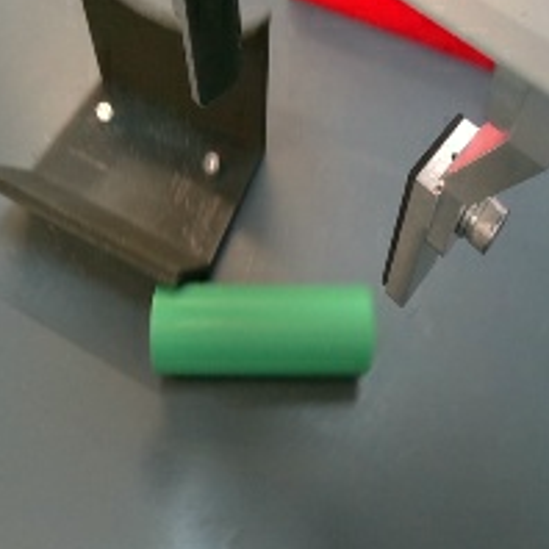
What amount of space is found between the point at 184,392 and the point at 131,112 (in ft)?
0.476

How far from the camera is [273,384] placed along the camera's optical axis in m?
0.215

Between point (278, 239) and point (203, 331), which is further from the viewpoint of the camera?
point (278, 239)

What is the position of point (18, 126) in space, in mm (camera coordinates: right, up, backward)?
(-165, 72, -275)

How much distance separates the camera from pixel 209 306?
194 millimetres

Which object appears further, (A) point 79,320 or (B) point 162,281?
(A) point 79,320

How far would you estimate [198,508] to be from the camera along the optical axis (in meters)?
0.190

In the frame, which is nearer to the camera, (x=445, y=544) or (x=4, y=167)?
(x=445, y=544)

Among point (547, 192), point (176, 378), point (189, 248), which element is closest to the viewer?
point (176, 378)

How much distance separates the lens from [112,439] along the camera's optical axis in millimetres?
201

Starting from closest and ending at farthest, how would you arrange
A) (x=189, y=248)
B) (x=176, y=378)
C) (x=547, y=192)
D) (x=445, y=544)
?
(x=445, y=544) < (x=176, y=378) < (x=189, y=248) < (x=547, y=192)

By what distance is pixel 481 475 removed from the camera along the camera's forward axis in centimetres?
20.1

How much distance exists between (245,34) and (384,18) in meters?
0.160

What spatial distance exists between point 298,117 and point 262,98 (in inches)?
2.12

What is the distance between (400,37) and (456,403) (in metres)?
0.223

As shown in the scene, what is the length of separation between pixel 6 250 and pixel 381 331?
0.206m

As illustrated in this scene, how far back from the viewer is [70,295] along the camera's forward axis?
0.229 meters

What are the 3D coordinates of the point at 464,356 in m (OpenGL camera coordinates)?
(0.099, -0.032, -0.225)

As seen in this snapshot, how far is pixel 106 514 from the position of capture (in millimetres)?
188

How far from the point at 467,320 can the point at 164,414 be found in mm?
162

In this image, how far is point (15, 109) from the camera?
28.1 centimetres

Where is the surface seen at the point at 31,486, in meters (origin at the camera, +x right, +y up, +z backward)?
(-0.105, -0.069, -0.191)

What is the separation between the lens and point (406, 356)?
224mm
